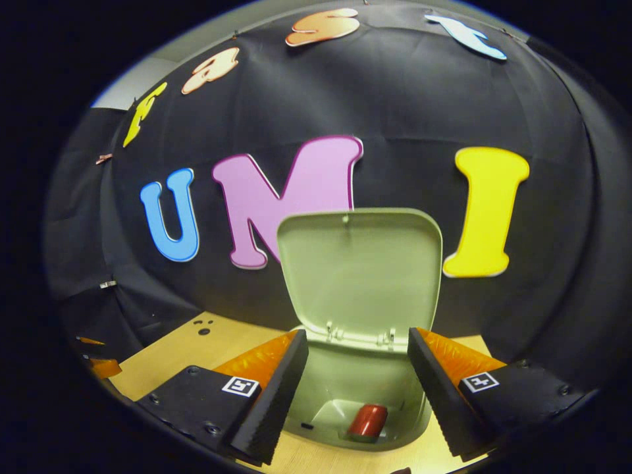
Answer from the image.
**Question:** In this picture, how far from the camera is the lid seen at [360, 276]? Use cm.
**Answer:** Approximately 22.4 centimetres

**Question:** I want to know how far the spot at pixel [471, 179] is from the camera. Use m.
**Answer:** Approximately 0.274 metres

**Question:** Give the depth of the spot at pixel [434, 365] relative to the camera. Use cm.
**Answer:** Approximately 7.7 centimetres

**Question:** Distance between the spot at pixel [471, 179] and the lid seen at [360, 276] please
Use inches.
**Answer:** Approximately 10.7 inches

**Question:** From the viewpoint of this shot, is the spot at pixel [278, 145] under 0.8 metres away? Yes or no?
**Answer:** Yes

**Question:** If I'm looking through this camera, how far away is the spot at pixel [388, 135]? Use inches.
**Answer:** Approximately 12.0 inches

